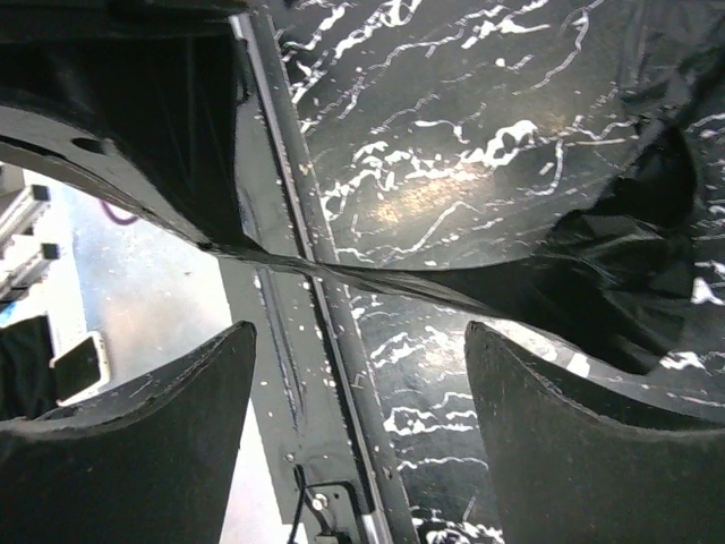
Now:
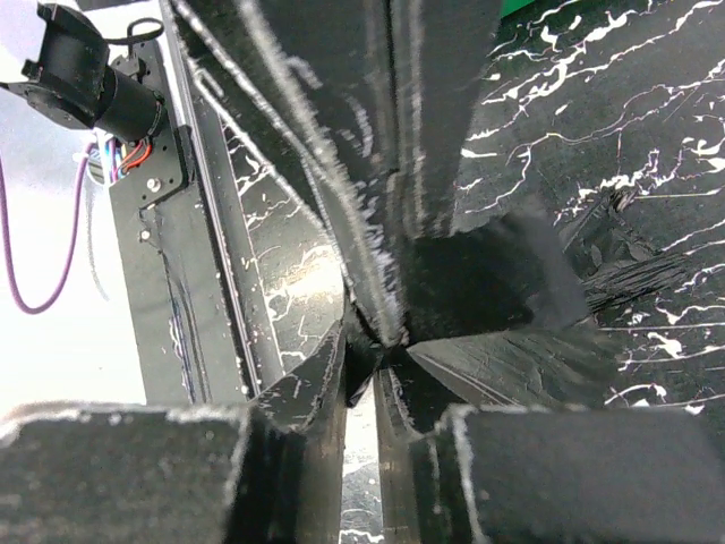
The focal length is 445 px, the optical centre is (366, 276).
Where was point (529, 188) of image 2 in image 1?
[584, 60]
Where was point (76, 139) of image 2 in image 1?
hidden
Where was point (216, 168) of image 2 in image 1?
[273, 78]
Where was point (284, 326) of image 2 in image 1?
[340, 225]
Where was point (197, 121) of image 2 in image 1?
[254, 34]
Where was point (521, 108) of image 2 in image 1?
out of view
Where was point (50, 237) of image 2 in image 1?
hidden
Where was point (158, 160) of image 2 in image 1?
hidden
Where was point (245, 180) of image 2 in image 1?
[298, 87]
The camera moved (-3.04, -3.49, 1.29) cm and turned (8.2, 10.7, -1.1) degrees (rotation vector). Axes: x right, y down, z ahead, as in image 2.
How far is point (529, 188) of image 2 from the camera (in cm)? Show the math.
Match in image 1: (584, 60)
Lens distortion: small
Without the rotation = (584, 60) rotated by (-8.2, -10.7, 1.1) degrees = (483, 148)
Disparity in x = 483 − 529 = -46 px
Pixels from centre = 483 − 366 = 117 px
Depth = (focal length × move right − pixels from centre × move ahead) / disparity = (445 × (-3.04) − 117 × 1.29) / (-46) = (-1352.8 − 150.93) / (-46) = -1503.73 / (-46) = 32.7 cm
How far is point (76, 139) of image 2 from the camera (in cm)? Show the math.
Match in image 1: hidden, so can't triangulate
Estimated depth ≈ 54.8 cm
